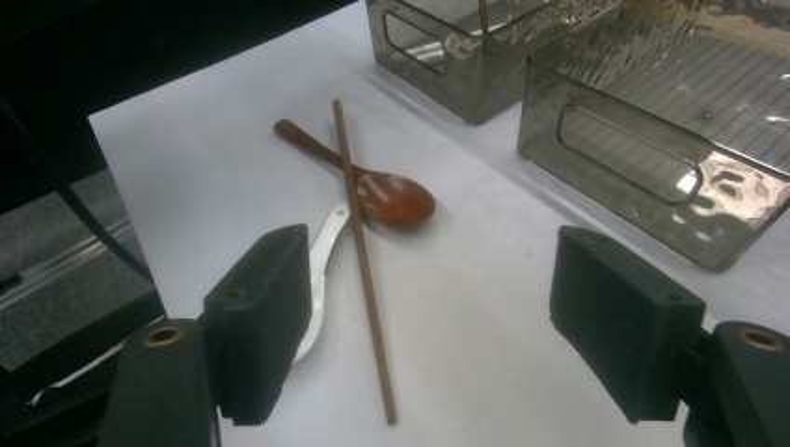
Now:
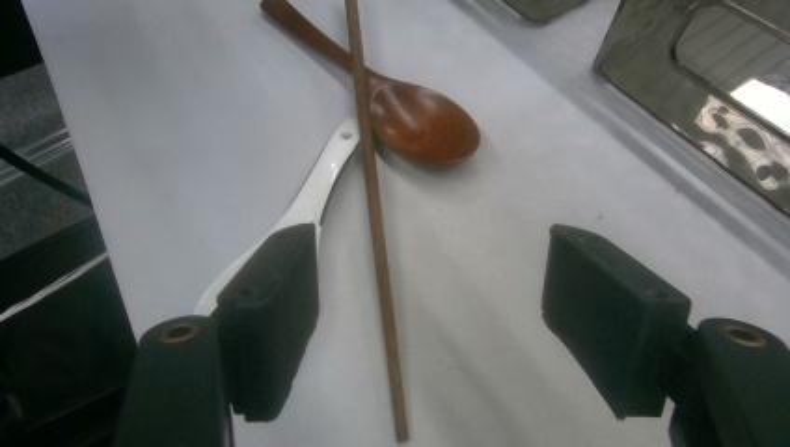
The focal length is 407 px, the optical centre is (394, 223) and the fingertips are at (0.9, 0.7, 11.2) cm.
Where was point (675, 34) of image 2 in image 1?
[557, 126]
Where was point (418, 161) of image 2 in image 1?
[393, 225]
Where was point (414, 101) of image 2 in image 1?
[388, 184]
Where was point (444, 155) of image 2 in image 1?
[411, 218]
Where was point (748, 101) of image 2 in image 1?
[614, 167]
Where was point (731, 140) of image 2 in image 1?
[614, 194]
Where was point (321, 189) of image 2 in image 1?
[323, 253]
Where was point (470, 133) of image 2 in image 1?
[428, 202]
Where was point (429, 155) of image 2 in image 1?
[401, 219]
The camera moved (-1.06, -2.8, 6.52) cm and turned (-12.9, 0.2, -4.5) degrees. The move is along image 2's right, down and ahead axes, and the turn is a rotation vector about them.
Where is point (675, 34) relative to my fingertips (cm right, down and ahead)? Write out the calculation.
In image 1: (557, 126)
Lens distortion: small
Corrected for the turn = (557, 126) rotated by (12.9, -0.2, 4.5) degrees = (580, 37)
Shift in x = 580 - 675 = -95 px
Pixels from centre = 580 - 394 = 186 px
Depth = (focal length * move right - pixels from centre * move ahead) / shift = (407 * (-1.06) - 186 * 6.52) / (-95) = (-431.42 - 1212.72) / (-95) = -1644.14 / (-95) = 17.3 cm
Right of the camera ~ 12.1 cm
Down from the camera ~ -8.2 cm
Offset = (right, down, depth) - fingertips = (12.1, -8.2, 17.3) - (0.9, 0.7, 11.2) = (11.2, -8.9, 6.1) cm
Is that point where the fingertips would close? no
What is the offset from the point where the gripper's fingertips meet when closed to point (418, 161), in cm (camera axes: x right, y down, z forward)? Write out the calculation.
In image 1: (393, 225)
Lens distortion: small
Corrected for the turn = (393, 225) rotated by (12.9, -0.2, 4.5) degrees = (395, 132)
Shift in y = 132 - 161 = -29 px
Pixels from centre = 132 - 223 = -91 px
Depth = (focal length * move down - pixels from centre * move ahead) / shift = (407 * (-2.8) - (-91) * 6.52) / (-29) = (-1139.6 - (-593.32)) / (-29) = -546.28 / (-29) = 18.8 cm
Right of the camera = (x - centre x) * depth / focal length = (418 - 394) * 18.8 / 407 = 1.1 cm
Down from the camera = (y - centre y) * depth / focal length = (161 - 223) * 18.8 / 407 = -2.9 cm
Offset = (right, down, depth) - fingertips = (1.1, -2.9, 18.8) - (0.9, 0.7, 11.2) = (0.2, -3.6, 7.6) cm
Is that point where the fingertips would close? no
